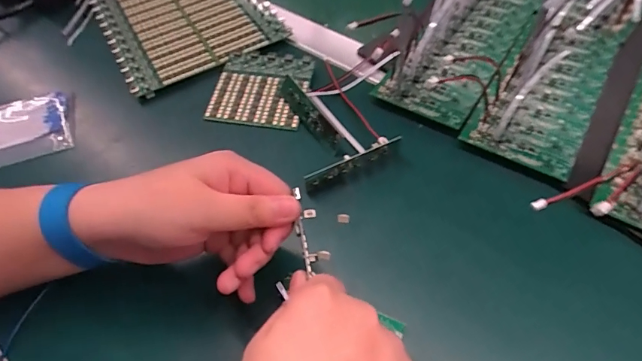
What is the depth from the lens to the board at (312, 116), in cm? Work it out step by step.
Edges: (281, 82), (341, 155)
True size across the view ≈ 8.3 cm
Size in the image = sqrt((341 - 281)^2 + (155 - 82)^2) = 94 px
Focal length ≈ 420 px
Distance from the camera = focal length * true size / size in the image = 420 * 8.3 / 94 = 37.1 cm
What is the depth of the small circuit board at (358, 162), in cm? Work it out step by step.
Edges: (305, 184), (402, 137)
True size across the view ≈ 8.5 cm
Size in the image = sqrt((402 - 305)^2 + (184 - 137)^2) = 108 px
Distance from the camera = focal length * true size / size in the image = 420 * 8.5 / 108 = 33.1 cm
